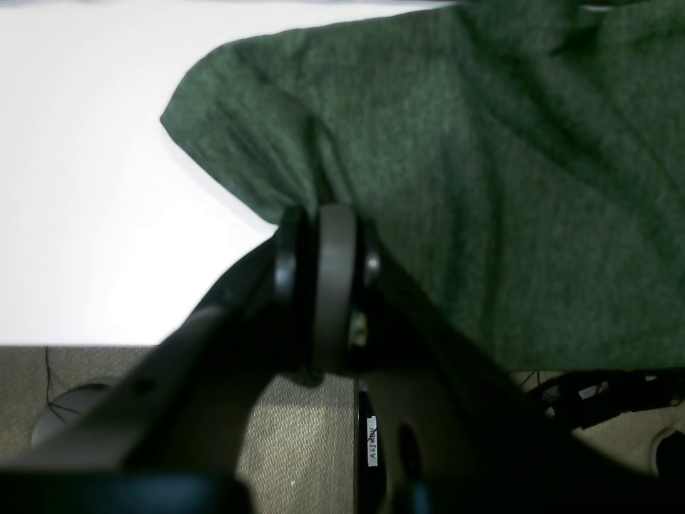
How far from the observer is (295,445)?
0.793 meters

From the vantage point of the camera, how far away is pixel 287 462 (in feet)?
2.593

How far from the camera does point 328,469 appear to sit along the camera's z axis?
0.799 meters

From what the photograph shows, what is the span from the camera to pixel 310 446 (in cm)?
79.6

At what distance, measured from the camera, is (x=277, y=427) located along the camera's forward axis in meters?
0.791
